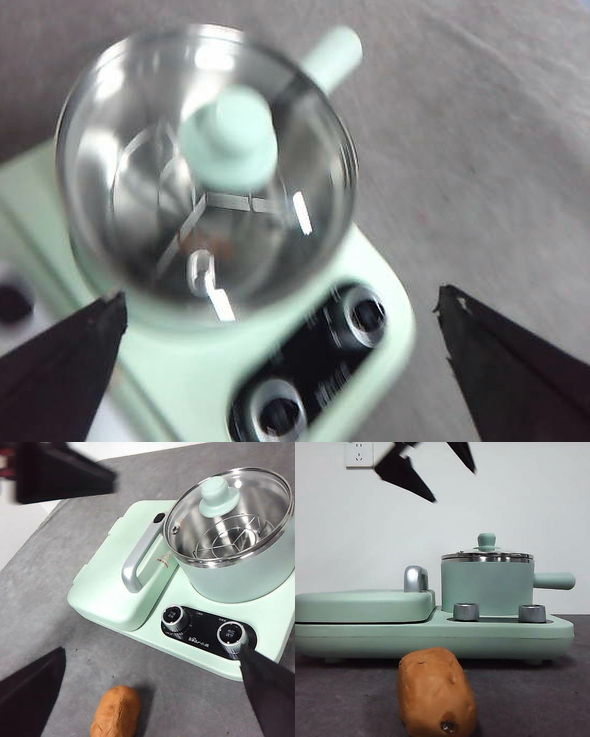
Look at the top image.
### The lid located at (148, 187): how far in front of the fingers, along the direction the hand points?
133 millimeters

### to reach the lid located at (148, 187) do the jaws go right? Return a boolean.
false

